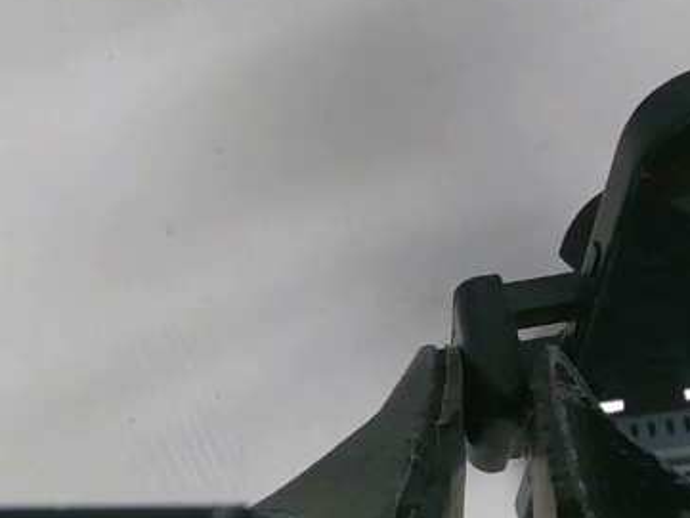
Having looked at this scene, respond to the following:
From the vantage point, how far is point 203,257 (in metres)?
0.382

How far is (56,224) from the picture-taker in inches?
15.41

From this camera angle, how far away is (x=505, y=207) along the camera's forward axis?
1.198 feet

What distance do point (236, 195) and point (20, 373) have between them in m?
0.118

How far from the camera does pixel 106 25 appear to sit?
0.395 meters

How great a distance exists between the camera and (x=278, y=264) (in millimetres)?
377

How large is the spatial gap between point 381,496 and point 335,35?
1.067 ft

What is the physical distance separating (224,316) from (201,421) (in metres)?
0.046

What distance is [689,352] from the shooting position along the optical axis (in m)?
0.141

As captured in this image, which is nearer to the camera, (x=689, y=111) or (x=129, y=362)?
(x=689, y=111)

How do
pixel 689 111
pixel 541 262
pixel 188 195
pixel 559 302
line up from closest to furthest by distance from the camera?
1. pixel 689 111
2. pixel 559 302
3. pixel 541 262
4. pixel 188 195

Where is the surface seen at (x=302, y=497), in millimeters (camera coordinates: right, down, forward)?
(-4, 23, 81)

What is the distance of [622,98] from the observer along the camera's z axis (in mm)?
362

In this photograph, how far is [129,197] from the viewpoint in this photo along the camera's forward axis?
1.273 feet

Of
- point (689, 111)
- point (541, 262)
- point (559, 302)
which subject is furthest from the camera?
point (541, 262)

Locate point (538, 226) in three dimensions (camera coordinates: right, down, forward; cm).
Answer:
(8.6, -1.5, 36.3)

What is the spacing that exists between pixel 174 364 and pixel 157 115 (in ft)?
0.359

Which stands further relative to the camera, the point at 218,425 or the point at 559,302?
the point at 218,425

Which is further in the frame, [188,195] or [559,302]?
[188,195]

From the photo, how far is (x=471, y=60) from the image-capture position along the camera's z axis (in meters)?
0.372

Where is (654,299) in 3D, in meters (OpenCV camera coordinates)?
(0.050, 0.007, 0.129)

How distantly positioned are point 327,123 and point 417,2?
0.069 m

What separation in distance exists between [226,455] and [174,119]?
0.149 metres
